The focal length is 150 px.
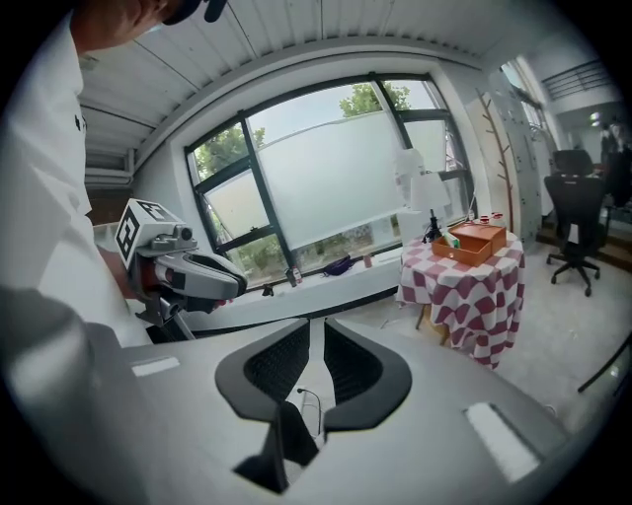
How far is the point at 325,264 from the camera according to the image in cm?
177.1

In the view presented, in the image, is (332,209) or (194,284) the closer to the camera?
(194,284)

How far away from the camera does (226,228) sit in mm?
1692

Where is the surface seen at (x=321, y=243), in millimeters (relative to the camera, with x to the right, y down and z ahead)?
(56, -31, 1749)

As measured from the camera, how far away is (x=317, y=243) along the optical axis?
1750 mm

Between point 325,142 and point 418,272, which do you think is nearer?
point 418,272

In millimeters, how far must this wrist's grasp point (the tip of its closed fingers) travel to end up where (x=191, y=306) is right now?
178

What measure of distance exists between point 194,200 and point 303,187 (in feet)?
4.578

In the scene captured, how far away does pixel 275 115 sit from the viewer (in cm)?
137.5

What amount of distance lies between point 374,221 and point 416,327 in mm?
1151

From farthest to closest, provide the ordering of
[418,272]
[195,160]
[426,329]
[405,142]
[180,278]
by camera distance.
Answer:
[195,160] → [405,142] → [426,329] → [418,272] → [180,278]

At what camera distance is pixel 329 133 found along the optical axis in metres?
1.411

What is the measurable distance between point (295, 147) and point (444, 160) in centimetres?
189.7

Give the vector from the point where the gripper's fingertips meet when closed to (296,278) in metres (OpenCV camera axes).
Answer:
(-0.206, 0.298, 1.454)

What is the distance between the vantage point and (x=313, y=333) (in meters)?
1.293

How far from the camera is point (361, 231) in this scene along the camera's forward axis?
5.566 ft

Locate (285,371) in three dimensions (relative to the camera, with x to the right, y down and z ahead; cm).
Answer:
(-2.0, 8.2, 7.9)

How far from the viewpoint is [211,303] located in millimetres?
168

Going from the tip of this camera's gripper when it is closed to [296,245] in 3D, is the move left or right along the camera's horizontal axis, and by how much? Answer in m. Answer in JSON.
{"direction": "left", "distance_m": 0.220}

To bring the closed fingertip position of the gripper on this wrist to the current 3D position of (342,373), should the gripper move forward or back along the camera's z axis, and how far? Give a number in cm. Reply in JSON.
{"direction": "back", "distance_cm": 2.8}

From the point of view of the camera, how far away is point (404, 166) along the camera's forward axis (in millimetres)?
949

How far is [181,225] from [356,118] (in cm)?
194.9

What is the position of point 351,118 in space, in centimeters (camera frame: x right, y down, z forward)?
(38.5, -142.7, 135.5)

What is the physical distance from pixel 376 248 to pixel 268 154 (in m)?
1.666

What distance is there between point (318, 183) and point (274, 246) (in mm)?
864

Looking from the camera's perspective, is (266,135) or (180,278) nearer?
(180,278)

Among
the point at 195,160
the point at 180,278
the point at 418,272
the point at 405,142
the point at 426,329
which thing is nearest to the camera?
the point at 180,278
